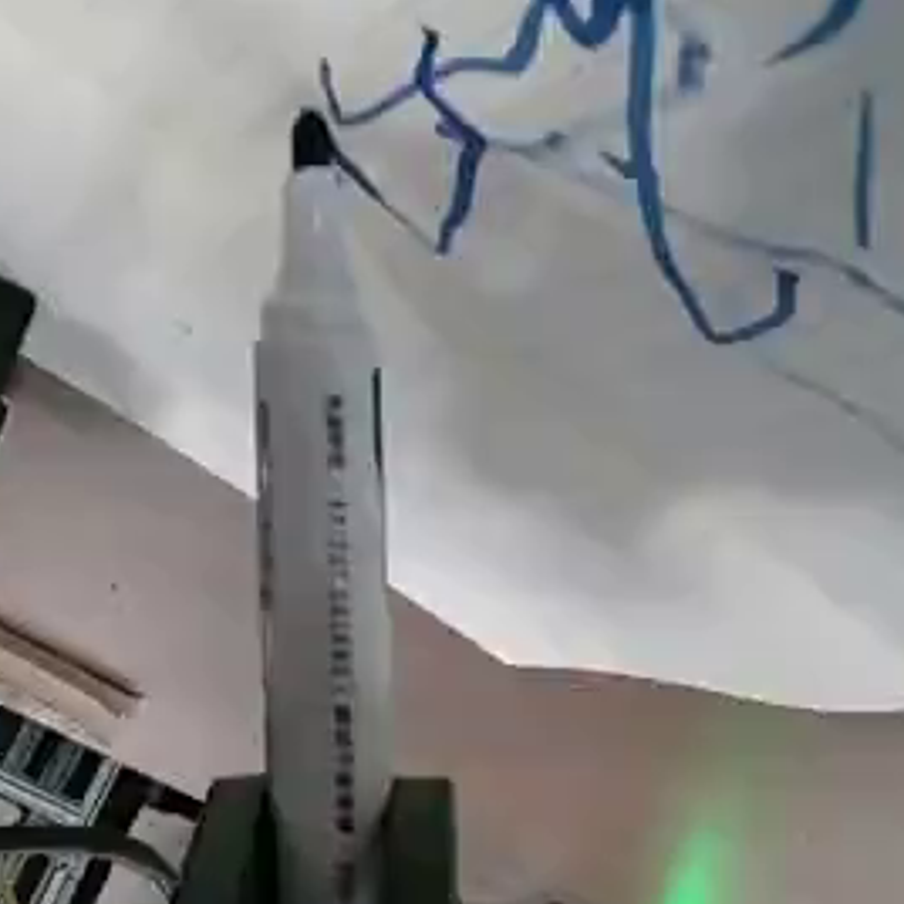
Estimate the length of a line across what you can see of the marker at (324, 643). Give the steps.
Real span ≈ 1.4 cm
Endpoints: (264, 645), (389, 642)
Span in pixels = √((389 - 264)² + (645 - 642)²) = 125 px
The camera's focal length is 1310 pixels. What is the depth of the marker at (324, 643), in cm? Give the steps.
Depth = focal length × real span / span in pixels = 1310 × 1.4 / 125 = 14.7 cm
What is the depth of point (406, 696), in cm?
45.6
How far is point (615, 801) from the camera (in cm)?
46.6
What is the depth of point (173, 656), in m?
0.60
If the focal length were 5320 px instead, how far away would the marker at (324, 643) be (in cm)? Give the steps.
Depth = focal length × real span / span in pixels = 5320 × 1.4 / 125 = 59.6 cm
